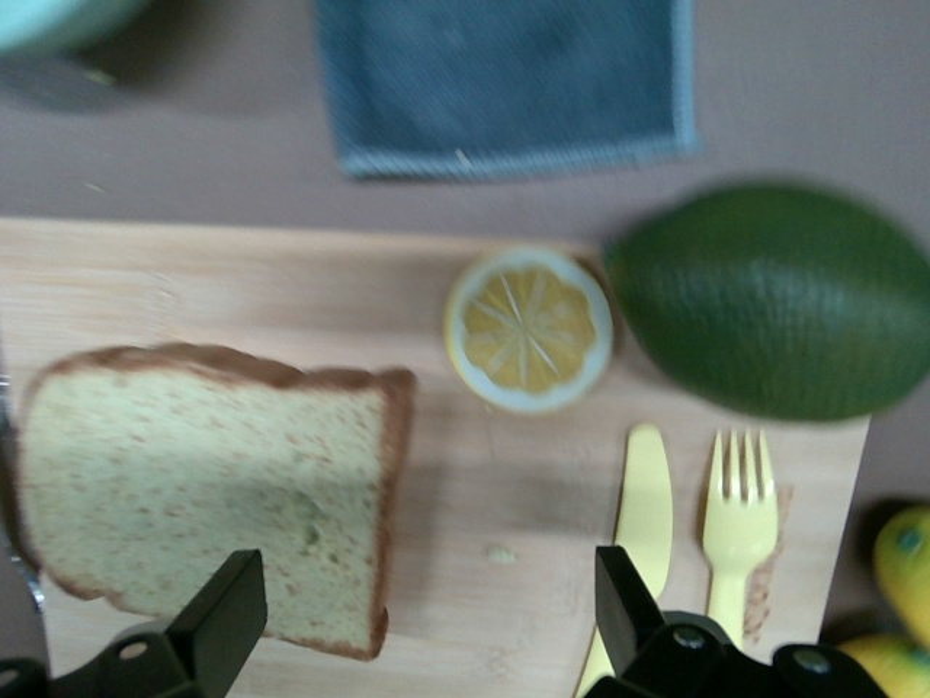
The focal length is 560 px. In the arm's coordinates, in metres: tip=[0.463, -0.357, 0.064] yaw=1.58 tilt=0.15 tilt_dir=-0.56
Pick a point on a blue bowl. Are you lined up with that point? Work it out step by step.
Blue bowl: at (37, 28)
Going straight down, the gripper lands at: (450, 471)
Offset right in the picture ~ -0.103 m
Offset up in the picture ~ 0.146 m
Picture right, in the arm's axes = (cos(yaw), sin(yaw)) = (cos(1.58), sin(1.58)) = (-0.009, 1.000)
Picture up, in the arm's axes = (-sin(yaw), cos(yaw)) = (-1.000, -0.009)
Move = offset right * picture right + offset up * picture up = -0.103 * (-0.009, 1.000) + 0.146 * (-1.000, -0.009) = (-0.145, -0.104) m
Goal = tip + move = (0.463, -0.357) + (-0.145, -0.104) = (0.318, -0.461) m
Length of the move = sqrt((-0.145)**2 + (-0.104)**2) = 0.178 m
Lined up (within 0.02 m)? 0.178 >= 0.02, so no
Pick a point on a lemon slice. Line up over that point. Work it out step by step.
Lemon slice: at (528, 330)
Going straight down, the gripper lands at: (450, 471)
Offset right in the picture ~ 0.030 m
Offset up in the picture ~ 0.056 m
Picture right, in the arm's axes = (cos(yaw), sin(yaw)) = (cos(1.58), sin(1.58)) = (-0.009, 1.000)
Picture up, in the arm's axes = (-sin(yaw), cos(yaw)) = (-1.000, -0.009)
Move = offset right * picture right + offset up * picture up = 0.030 * (-0.009, 1.000) + 0.056 * (-1.000, -0.009) = (-0.056, 0.029) m
Goal = tip + move = (0.463, -0.357) + (-0.056, 0.029) = (0.407, -0.328) m
Length of the move = sqrt((-0.056)**2 + 0.029**2) = 0.063 m
Already lined up (within 0.02 m)? 0.063 >= 0.02, so no
